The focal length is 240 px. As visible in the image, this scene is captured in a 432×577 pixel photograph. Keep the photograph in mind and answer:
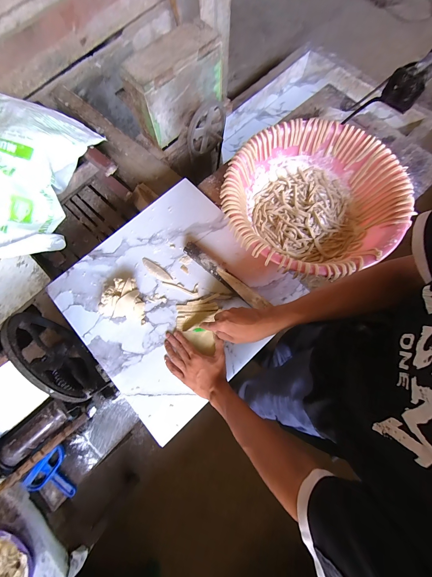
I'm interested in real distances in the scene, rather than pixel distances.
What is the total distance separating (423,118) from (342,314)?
2.020 m

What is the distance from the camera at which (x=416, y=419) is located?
0.256 meters

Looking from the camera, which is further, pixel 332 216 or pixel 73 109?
pixel 73 109

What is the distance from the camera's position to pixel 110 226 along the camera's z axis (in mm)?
1136

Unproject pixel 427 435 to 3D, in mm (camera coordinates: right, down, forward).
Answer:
(214, 148, 237)

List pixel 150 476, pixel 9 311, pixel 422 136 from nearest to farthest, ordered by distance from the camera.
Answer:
pixel 9 311
pixel 150 476
pixel 422 136

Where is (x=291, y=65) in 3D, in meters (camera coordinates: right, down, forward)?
(0.551, -1.624, 1.717)

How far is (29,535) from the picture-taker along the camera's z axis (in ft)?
2.264

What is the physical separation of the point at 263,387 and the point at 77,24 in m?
1.785

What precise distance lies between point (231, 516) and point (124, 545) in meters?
0.548

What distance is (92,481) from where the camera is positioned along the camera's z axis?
116.5 cm

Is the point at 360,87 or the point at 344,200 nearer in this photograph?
the point at 344,200

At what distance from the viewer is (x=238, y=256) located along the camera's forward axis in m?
0.630

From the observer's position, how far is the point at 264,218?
2.155 ft

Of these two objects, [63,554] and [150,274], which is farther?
[63,554]

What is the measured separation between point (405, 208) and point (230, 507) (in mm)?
1620

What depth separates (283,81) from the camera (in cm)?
179.1

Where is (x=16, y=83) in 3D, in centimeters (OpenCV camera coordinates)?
(-93.8, -96.2, 112.6)

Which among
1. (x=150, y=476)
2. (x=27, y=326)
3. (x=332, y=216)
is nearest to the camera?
(x=27, y=326)

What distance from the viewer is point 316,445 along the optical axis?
19.92 inches

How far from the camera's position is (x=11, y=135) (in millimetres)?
812

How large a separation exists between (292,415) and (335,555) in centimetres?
35.9

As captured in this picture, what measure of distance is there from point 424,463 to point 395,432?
0.123 feet
